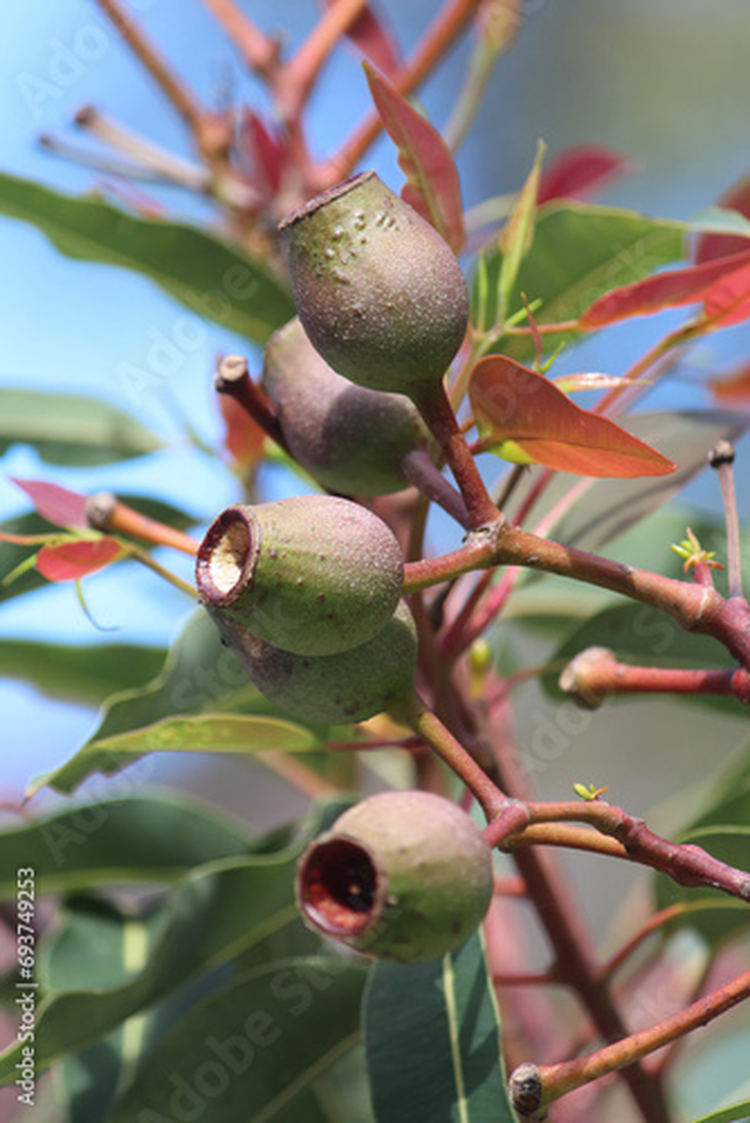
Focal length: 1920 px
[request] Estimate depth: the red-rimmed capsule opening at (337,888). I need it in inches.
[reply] Roughly 10.1 in from the viewpoint.
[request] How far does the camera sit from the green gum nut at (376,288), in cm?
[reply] It's 26.7 cm away.
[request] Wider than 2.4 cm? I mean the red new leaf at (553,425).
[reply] no
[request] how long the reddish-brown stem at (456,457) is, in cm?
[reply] around 2.0 cm
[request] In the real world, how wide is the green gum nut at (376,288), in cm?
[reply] 2.3 cm
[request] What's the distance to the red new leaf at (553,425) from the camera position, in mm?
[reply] I'd estimate 285 mm.
